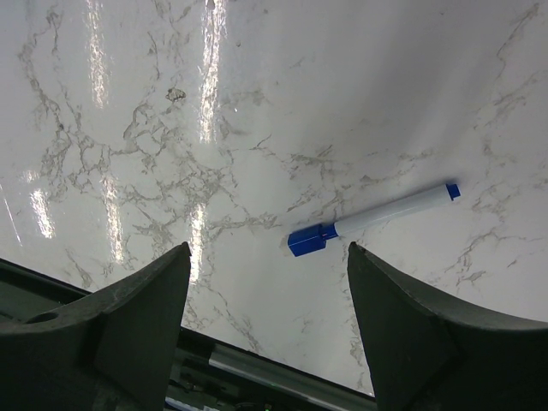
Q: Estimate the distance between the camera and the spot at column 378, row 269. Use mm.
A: Roughly 109 millimeters from the viewpoint.
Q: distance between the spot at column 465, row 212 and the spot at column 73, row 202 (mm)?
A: About 283 millimeters apart.
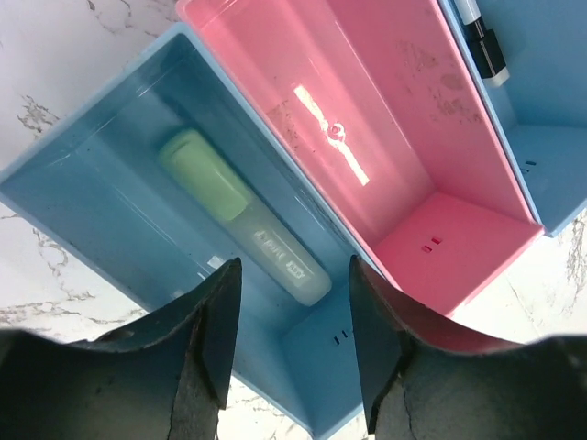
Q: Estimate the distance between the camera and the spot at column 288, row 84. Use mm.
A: Roughly 183 millimeters from the viewpoint.
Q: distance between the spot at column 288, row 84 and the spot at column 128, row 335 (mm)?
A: About 147 millimeters apart.
